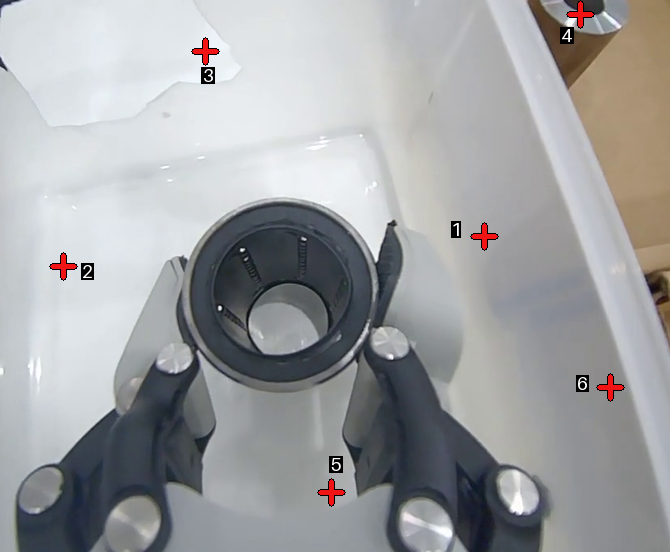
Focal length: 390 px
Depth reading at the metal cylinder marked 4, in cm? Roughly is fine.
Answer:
15 cm
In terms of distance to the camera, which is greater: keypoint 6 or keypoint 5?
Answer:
keypoint 5
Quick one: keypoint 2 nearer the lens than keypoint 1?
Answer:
nope
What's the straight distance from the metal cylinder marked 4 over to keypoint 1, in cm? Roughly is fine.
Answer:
11 cm
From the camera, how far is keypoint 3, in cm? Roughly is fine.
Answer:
13 cm
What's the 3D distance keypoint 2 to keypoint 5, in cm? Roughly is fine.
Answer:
16 cm
